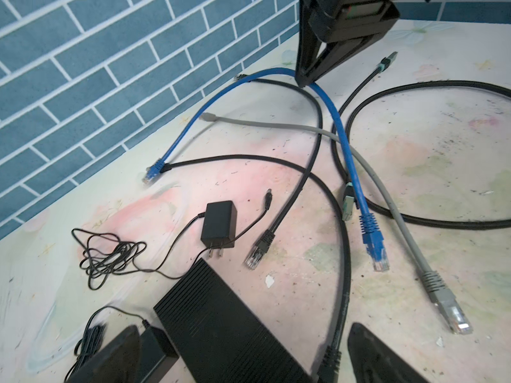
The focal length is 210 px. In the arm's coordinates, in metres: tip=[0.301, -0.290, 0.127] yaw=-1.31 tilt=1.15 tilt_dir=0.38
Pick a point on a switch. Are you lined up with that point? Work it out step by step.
Switch: at (219, 325)
Going straight down, the gripper lands at: (270, 358)
Error right in the image ≈ -0.043 m
Error up in the image ≈ 0.025 m
Image right, in the arm's axes = (cos(yaw), sin(yaw)) = (cos(-1.31), sin(-1.31)) = (0.258, -0.966)
Image up, in the arm's axes = (-sin(yaw), cos(yaw)) = (0.966, 0.258)
Move = error right * image right + error up * image up = -0.043 * (0.258, -0.966) + 0.025 * (0.966, 0.258) = (0.013, 0.048) m
New position = tip + move = (0.301, -0.290) + (0.013, 0.048) = (0.314, -0.242) m
Distance to move = sqrt(0.013^2 + 0.048^2) = 0.050 m
Lined up (within 0.02 m)? 0.050 >= 0.02, so no
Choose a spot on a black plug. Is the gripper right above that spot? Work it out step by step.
Black plug: at (257, 254)
Going straight down, the gripper lands at: (270, 358)
Error right in the image ≈ -0.009 m
Error up in the image ≈ 0.090 m
Image right, in the arm's axes = (cos(yaw), sin(yaw)) = (cos(-1.31), sin(-1.31)) = (0.258, -0.966)
Image up, in the arm's axes = (-sin(yaw), cos(yaw)) = (0.966, 0.258)
Move = error right * image right + error up * image up = -0.009 * (0.258, -0.966) + 0.090 * (0.966, 0.258) = (0.085, 0.032) m
New position = tip + move = (0.301, -0.290) + (0.085, 0.032) = (0.386, -0.258) m
Distance to move = sqrt(0.085^2 + 0.032^2) = 0.091 m
Lined up (within 0.02 m)? 0.091 >= 0.02, so no
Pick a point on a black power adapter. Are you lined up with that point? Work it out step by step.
Black power adapter: at (219, 222)
Going straight down, the gripper lands at: (270, 358)
Error right in the image ≈ -0.049 m
Error up in the image ≈ 0.127 m
Image right, in the arm's axes = (cos(yaw), sin(yaw)) = (cos(-1.31), sin(-1.31)) = (0.258, -0.966)
Image up, in the arm's axes = (-sin(yaw), cos(yaw)) = (0.966, 0.258)
Move = error right * image right + error up * image up = -0.049 * (0.258, -0.966) + 0.127 * (0.966, 0.258) = (0.110, 0.080) m
New position = tip + move = (0.301, -0.290) + (0.110, 0.080) = (0.411, -0.210) m
Distance to move = sqrt(0.110^2 + 0.080^2) = 0.136 m
Lined up (within 0.02 m)? 0.136 >= 0.02, so no
